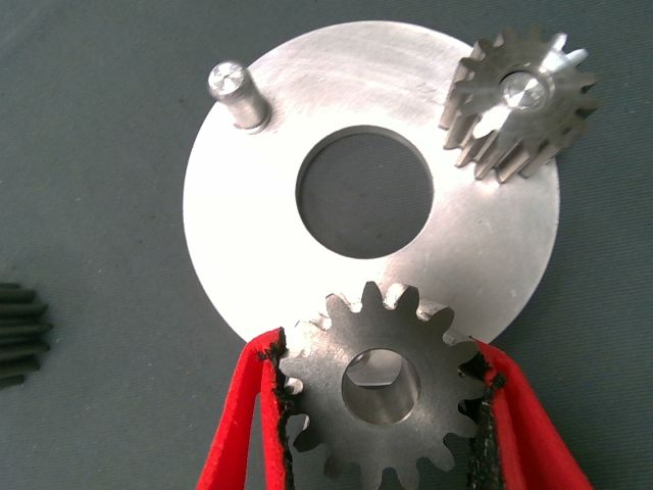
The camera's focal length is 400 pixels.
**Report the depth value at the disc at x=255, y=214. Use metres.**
Close to 0.142 m.

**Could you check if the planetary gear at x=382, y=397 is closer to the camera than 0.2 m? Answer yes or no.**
Yes.

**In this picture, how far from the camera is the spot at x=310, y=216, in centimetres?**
I'd estimate 14.7 cm.

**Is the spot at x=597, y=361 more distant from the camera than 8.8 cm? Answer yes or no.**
Yes.

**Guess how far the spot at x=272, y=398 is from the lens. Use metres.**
Somewhere near 0.073 m.

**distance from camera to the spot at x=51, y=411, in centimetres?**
Roughly 14.5 cm.

